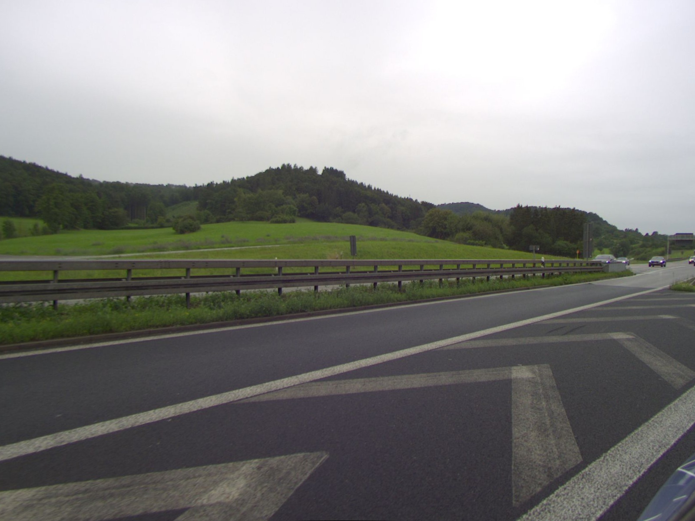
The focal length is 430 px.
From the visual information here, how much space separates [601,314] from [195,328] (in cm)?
985

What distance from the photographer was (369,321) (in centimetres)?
979

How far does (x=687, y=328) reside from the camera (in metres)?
9.15

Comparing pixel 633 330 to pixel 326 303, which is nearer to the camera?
pixel 633 330

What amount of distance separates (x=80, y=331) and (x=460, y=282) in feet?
45.6

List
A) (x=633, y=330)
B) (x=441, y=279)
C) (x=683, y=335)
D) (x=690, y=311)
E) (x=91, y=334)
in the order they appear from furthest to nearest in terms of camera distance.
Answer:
(x=441, y=279), (x=690, y=311), (x=633, y=330), (x=683, y=335), (x=91, y=334)

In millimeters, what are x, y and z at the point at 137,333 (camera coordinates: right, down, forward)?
(-3933, 1319, 8085)

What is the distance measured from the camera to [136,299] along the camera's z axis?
1027 cm

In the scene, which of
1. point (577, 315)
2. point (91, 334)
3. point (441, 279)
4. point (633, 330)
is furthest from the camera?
point (441, 279)

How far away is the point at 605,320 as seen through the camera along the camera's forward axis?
393 inches

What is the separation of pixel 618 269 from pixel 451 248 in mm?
21601

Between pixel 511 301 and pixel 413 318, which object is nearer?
pixel 413 318

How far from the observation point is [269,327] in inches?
347

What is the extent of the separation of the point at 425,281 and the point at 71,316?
1144 centimetres

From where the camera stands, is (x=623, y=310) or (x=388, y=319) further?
(x=623, y=310)

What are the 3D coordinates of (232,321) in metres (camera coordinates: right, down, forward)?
(-2.53, 1.29, 9.45)

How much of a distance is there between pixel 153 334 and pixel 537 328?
767cm

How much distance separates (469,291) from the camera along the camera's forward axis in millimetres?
16588

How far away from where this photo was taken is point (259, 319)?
9.92 m

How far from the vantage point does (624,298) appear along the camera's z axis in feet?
49.9

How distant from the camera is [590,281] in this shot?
25.1 m

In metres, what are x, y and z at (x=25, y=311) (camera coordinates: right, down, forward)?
(-5.98, 0.91, 7.99)

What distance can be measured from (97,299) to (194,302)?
240cm
